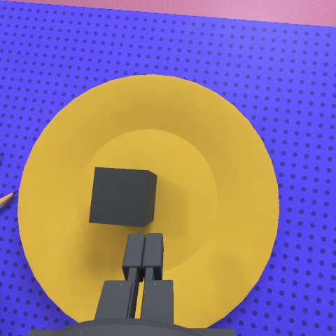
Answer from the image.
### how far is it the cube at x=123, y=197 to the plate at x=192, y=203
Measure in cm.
About 7.8 cm.

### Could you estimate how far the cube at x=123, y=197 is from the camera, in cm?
About 19.0 cm.

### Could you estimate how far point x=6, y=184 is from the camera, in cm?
About 26.0 cm.

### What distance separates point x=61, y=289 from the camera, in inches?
About 8.7 in.

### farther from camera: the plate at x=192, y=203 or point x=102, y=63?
Point x=102, y=63.

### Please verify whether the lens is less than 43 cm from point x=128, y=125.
Yes.

